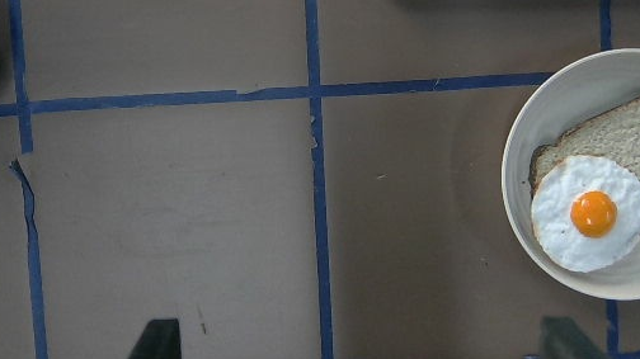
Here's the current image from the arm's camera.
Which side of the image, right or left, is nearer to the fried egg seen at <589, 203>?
Right.
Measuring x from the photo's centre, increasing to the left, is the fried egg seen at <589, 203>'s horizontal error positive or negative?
Negative.
